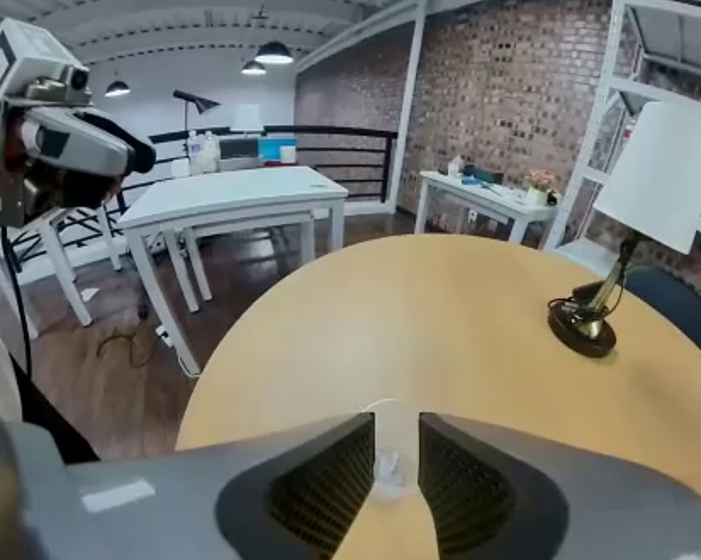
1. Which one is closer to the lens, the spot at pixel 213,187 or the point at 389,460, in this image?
the point at 389,460
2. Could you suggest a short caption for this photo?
Gripper over a round table in a loft-style room
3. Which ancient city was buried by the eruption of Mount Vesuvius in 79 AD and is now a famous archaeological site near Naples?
The city was Pompeii, although nearby Herculaneum was buried as well.
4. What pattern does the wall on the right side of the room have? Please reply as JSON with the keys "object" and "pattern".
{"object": "wall", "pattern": "exposed brick"}
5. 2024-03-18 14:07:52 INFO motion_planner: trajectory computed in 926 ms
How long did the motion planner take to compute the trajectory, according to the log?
The trajectory was computed in 926 ms.
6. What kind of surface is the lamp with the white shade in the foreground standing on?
It is standing on a light wood-coloured table with a rounded edge.
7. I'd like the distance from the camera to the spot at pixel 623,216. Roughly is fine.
about 0.21 m
